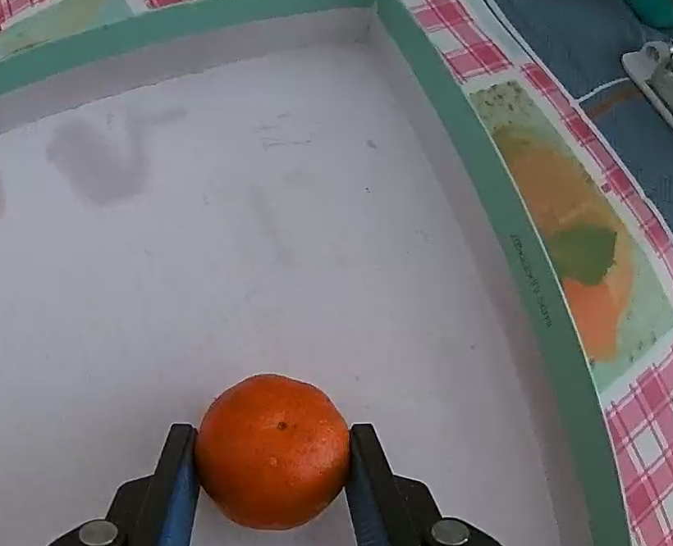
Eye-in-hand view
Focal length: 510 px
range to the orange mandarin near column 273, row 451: 0.10 m
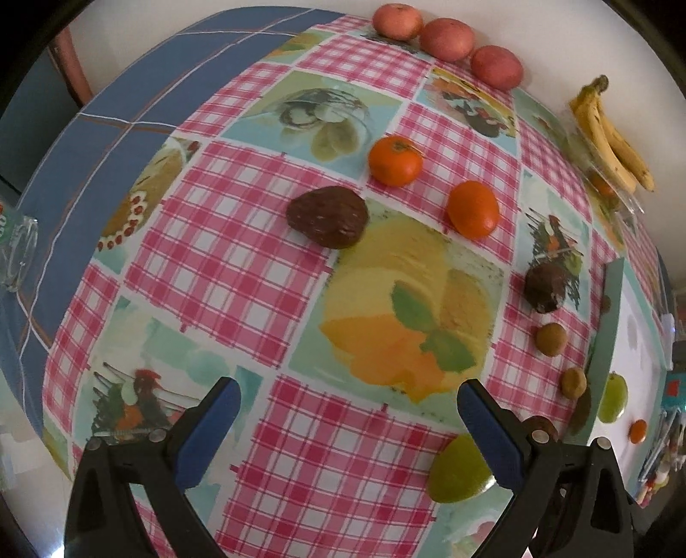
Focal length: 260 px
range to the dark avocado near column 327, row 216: 0.13 m
